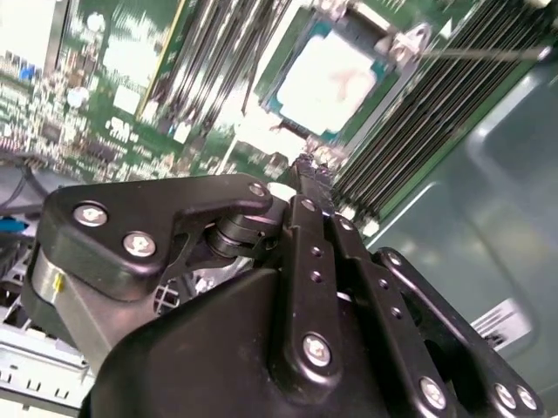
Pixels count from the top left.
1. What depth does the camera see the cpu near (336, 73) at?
18.3 centimetres
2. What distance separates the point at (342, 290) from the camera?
10.2 centimetres
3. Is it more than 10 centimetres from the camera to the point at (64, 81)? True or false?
true
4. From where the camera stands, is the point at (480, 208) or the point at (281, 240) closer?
the point at (281, 240)
